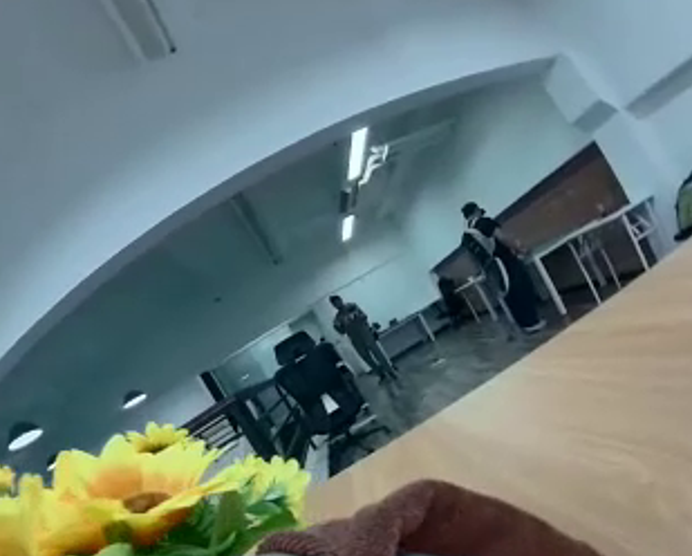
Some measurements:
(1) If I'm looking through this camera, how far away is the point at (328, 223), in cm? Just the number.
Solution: 555.3
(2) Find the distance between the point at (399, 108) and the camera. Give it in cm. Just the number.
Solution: 243.6
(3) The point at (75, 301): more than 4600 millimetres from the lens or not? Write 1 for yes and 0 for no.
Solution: 0
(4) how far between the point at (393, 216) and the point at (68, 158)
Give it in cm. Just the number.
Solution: 441.6
